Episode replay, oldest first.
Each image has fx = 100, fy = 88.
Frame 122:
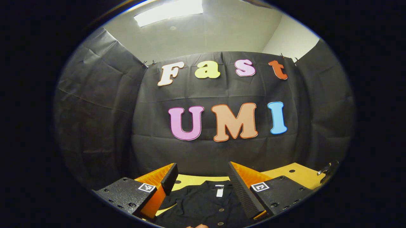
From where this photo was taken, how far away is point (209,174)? about 65.8 centimeters
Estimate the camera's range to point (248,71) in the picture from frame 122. about 70.9 centimeters
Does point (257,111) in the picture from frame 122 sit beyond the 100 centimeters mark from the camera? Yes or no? no
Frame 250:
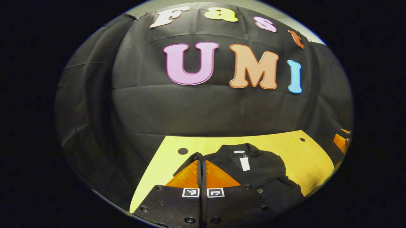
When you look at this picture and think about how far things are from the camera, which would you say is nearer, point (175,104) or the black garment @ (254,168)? the black garment @ (254,168)
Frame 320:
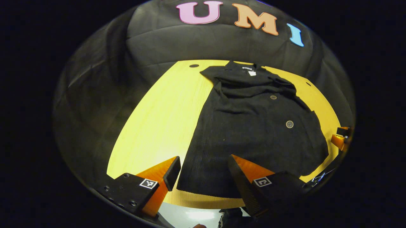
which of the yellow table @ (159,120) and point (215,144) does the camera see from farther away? the yellow table @ (159,120)
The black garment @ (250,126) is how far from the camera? about 19.5 centimeters
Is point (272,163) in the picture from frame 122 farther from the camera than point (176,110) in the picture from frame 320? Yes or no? yes
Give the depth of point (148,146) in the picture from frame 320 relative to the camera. about 18.0 centimeters
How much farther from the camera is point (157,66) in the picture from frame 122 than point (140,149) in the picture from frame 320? 82.8 centimeters
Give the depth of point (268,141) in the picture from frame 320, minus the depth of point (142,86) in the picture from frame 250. -34.7 centimeters
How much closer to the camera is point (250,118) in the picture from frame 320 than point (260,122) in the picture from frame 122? 43.3 centimeters
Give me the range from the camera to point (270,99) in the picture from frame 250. about 53.3 centimeters
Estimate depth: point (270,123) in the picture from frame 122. about 61.7 centimeters
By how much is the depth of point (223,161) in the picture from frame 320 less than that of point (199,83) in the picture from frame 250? 35.9 centimeters
